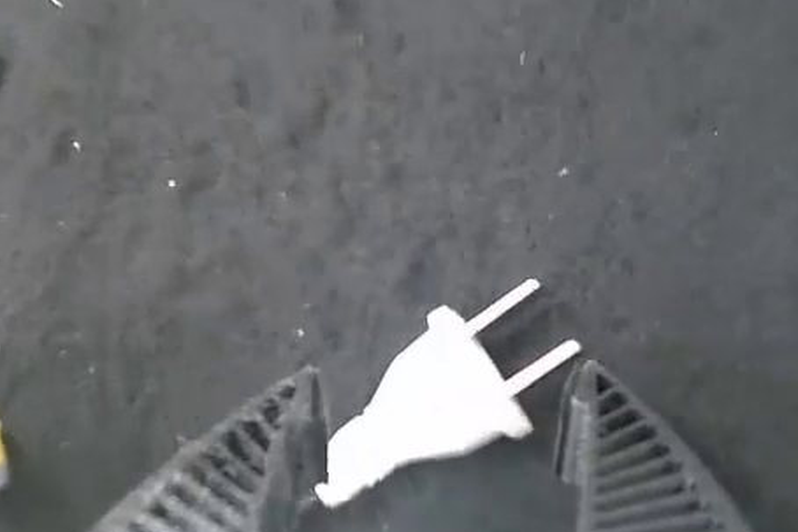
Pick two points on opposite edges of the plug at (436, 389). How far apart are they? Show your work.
Physical span ≈ 2.3 cm
Edges: (417, 337), (461, 456)
Span in pixels = √((461 - 417)² + (456 - 337)²) = 127 px
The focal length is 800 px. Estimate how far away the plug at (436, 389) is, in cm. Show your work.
Depth = focal length × physical span / span in pixels = 800 × 2.3 / 127 = 14.5 cm
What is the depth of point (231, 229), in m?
0.166
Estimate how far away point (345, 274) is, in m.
0.155
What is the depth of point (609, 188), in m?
0.141
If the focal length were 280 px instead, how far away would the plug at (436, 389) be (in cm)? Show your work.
Depth = focal length × physical span / span in pixels = 280 × 2.3 / 127 = 5.1 cm
